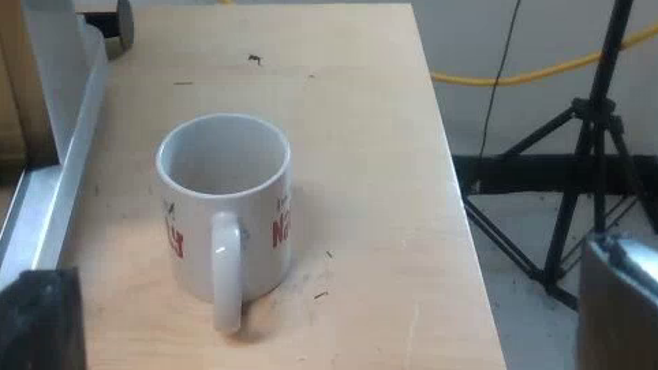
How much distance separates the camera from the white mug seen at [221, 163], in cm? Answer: It's 56.0 cm away.
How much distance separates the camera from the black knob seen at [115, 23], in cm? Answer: It's 76.1 cm away.
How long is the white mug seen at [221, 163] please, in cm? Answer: 13.9 cm, roughly.
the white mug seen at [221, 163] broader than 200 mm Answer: nope
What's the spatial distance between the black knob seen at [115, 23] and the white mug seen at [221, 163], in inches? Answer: Just about 10.3 in.
